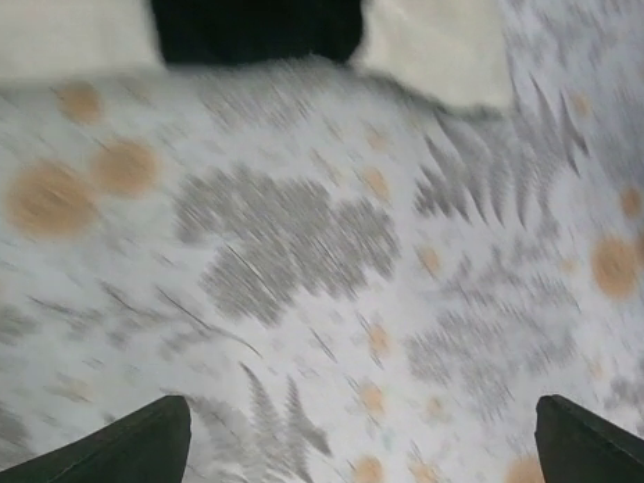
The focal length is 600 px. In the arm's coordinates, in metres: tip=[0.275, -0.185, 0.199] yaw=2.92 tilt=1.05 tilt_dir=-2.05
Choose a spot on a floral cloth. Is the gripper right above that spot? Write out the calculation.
Floral cloth: at (278, 246)
Going straight down, the gripper lands at: (227, 401)
Offset right in the picture ≈ 0.026 m
Offset up in the picture ≈ 0.087 m
Picture right, in the arm's axes = (cos(yaw), sin(yaw)) = (cos(2.92), sin(2.92)) = (-0.976, 0.220)
Picture up, in the arm's axes = (-sin(yaw), cos(yaw)) = (-0.220, -0.976)
Move = offset right × picture right + offset up × picture up = 0.026 × (-0.976, 0.220) + 0.087 × (-0.220, -0.976) = (-0.045, -0.079) m
New position = tip + move = (0.275, -0.185) + (-0.045, -0.079) = (0.230, -0.264) m
Length of the move = √((-0.045)² + (-0.079)²) = 0.091 m
Lined up (within 0.02 m)? 0.091 ≥ 0.02, so no
